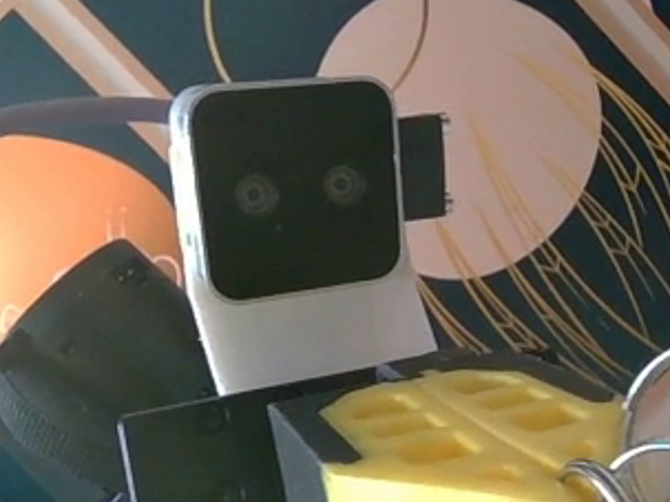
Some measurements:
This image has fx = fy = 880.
(1) Work out how far the spot at pixel (244, 279) is from the camera's viewpoint.
1) 4.3 in
2) 6.9 in
Solution: 2)
(2) Can you tell me whether the spot at pixel (138, 297) or the spot at pixel (228, 191) is closer to the camera?
1) the spot at pixel (138, 297)
2) the spot at pixel (228, 191)
Solution: 2)
(3) Depth to the spot at pixel (379, 392), please.
1) 9.5 in
2) 6.0 in
3) 3.8 in
Solution: 2)
(4) Which is more close to camera, the spot at pixel (171, 87) or the spot at pixel (633, 478)?
1) the spot at pixel (171, 87)
2) the spot at pixel (633, 478)
Solution: 2)
(5) Give me the depth of the spot at pixel (288, 136).
1) 1.4 in
2) 0.7 in
3) 3.1 in
4) 6.9 in
Solution: 4)
(6) how far is it the spot at pixel (171, 87) to the spot at pixel (379, 392)
1) 191.8 in
2) 97.4 in
3) 49.5 in
4) 25.1 in
Solution: 4)
(7) The spot at pixel (633, 478) from the spot at pixel (138, 297), distance?
1) 6.6 in
2) 4.7 in
3) 3.3 in
Solution: 1)
